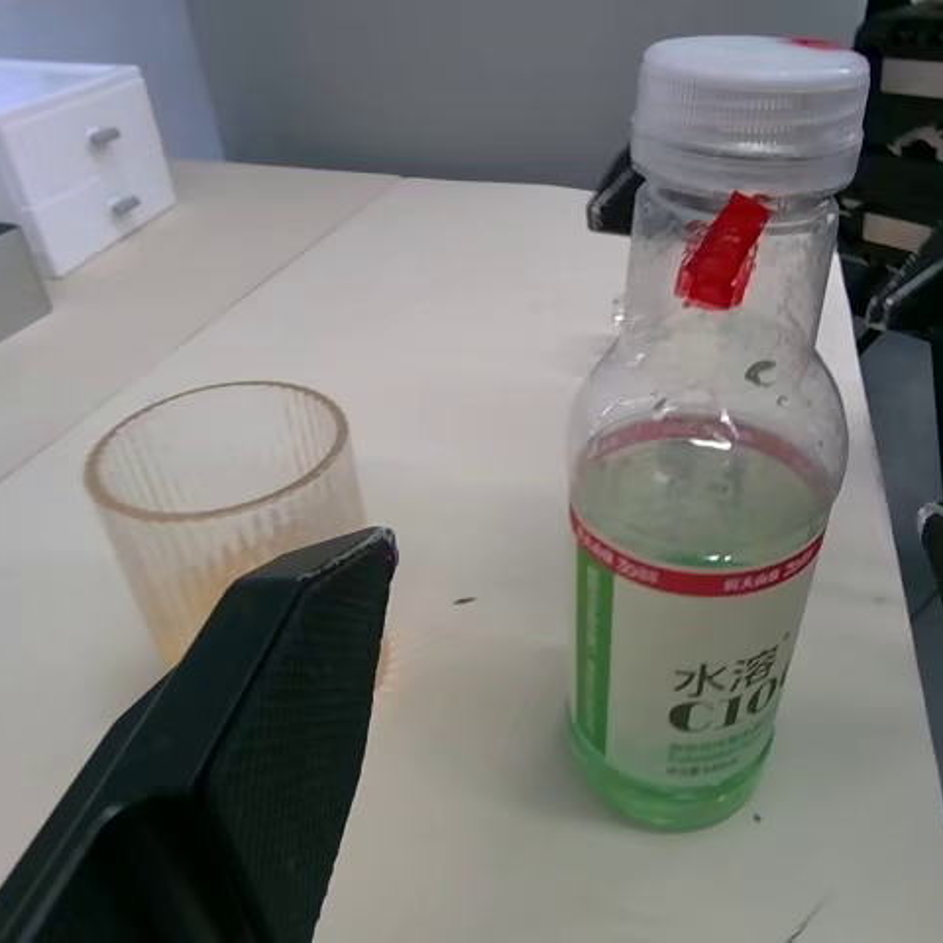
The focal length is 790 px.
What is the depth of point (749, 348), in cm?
15.1
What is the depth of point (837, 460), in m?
0.169
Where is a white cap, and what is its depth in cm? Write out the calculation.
Position in the image: (737, 112)
Edge pixels: (638, 108), (861, 121)
Size in pixels = √((861 − 638)² + (121 − 108)²) = 223 px
Real size ≈ 3.8 cm
Distance from the camera = focal length × real size ÷ size in pixels = 790 × 3.8 ÷ 223 = 13.5 cm
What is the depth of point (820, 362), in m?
0.165
